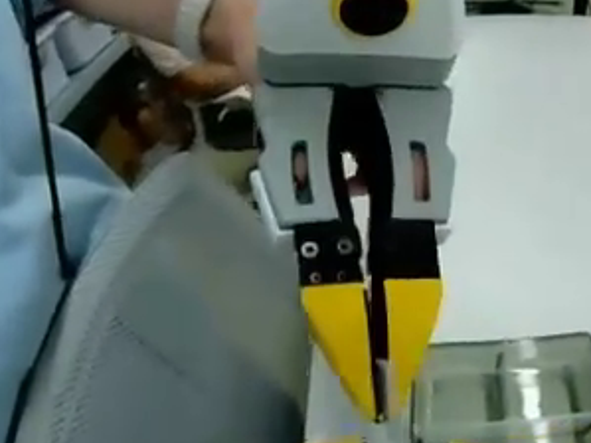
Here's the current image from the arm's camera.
Operator: Tell me the distance from the viewpoint to the spot at (319, 416). In centimeters, please. Leave out the unit.
Robot: 27
Operator: Tell me the distance from the viewpoint to the spot at (135, 171). In centimeters, please. Leave out the unit.
Robot: 182
Operator: How far does the spot at (337, 402) lie from the point of view of this shot in centimeters? Leave out the unit.
Robot: 28
Operator: Which one is less deep in the scene, the spot at (289, 420) or the spot at (101, 145)?
Robot: spot at (289, 420)
Operator: How much distance separates the camera from the spot at (422, 273) in centimeters? Leave out the unit.
Robot: 14
Operator: distance from camera to the spot at (99, 289) in centimeters? Leave out the unit.
Robot: 24
Operator: Compute the norm of the vector from the spot at (319, 416) to the spot at (101, 145). In centimeters, please. Leave out the unit.
Robot: 159
Operator: How far is the spot at (337, 402) located from the spot at (289, 420) in centimeters? Leave out the unit.
Robot: 6
